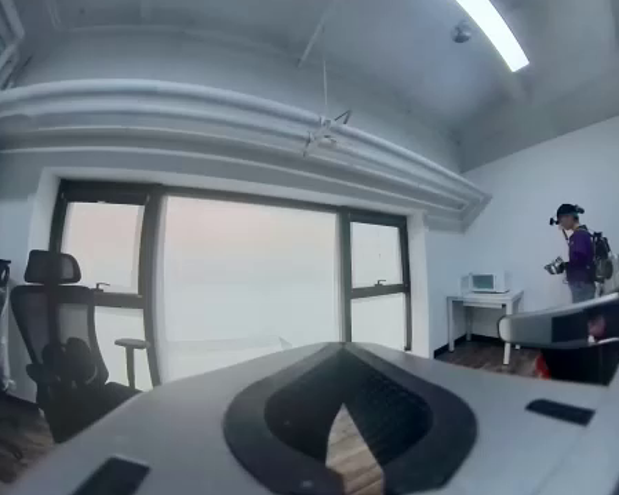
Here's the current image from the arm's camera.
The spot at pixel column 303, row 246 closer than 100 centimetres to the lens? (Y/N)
N
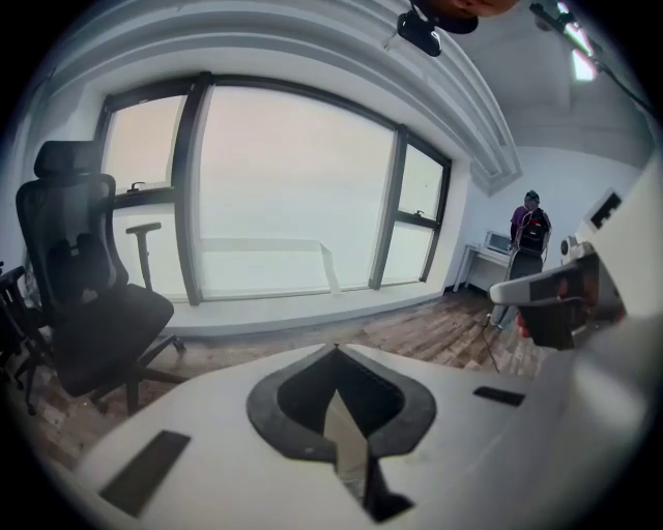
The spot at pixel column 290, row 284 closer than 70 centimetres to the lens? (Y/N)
N
